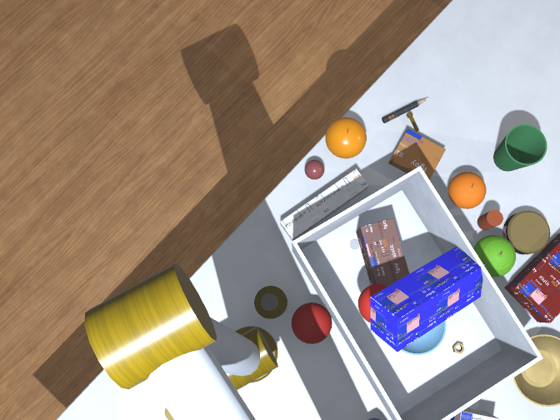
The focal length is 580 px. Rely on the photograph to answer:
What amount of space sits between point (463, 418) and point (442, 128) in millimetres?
565

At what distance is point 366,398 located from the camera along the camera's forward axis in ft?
3.590

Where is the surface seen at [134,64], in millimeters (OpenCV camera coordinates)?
(-511, -513, 2074)

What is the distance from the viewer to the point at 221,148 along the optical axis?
201.5 centimetres

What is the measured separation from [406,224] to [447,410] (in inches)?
14.29

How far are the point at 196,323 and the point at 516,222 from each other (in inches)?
32.35

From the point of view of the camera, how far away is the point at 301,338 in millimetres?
1066

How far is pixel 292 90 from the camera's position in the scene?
6.702 ft

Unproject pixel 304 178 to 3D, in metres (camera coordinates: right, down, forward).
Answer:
(0.050, -0.063, 1.168)

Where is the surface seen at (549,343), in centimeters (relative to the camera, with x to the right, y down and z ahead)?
(51.9, 25.7, 108.3)

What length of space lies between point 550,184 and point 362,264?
0.421 m

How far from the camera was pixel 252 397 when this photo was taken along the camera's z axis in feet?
3.614

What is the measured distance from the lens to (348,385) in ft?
3.607

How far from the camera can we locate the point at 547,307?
1054mm

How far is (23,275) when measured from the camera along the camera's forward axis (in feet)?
6.436

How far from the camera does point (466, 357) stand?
1.098 meters
